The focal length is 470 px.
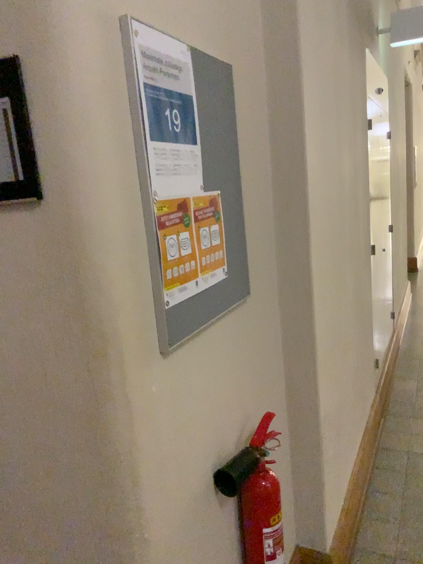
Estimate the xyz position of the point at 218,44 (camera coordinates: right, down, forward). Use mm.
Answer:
(19, -571, 1150)

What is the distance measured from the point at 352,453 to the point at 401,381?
1327mm

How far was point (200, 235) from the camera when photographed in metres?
1.02

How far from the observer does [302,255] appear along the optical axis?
1503 mm

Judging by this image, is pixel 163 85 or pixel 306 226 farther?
pixel 306 226

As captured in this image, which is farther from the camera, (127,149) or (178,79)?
(178,79)

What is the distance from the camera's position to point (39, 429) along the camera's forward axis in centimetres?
83

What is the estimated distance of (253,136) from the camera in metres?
1.34

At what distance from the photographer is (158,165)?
0.87 meters

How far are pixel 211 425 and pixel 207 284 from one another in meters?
0.35

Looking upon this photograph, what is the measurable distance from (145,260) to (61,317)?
179mm

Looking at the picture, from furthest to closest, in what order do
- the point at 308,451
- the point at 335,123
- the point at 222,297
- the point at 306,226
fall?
1. the point at 335,123
2. the point at 308,451
3. the point at 306,226
4. the point at 222,297

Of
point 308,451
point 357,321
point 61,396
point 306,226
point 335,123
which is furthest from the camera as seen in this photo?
point 357,321

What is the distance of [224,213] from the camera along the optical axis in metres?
1.14

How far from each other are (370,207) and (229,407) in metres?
2.70

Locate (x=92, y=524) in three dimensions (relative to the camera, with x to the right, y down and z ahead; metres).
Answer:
(-0.21, 0.45, 0.85)

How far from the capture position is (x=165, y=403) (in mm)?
929

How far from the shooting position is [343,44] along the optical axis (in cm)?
211

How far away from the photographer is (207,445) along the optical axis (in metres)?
1.10

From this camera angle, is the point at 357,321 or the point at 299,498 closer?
the point at 299,498

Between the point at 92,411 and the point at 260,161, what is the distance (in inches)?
35.3

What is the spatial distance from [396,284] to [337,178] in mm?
1855

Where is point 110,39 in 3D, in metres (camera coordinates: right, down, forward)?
(-0.17, -0.39, 0.77)
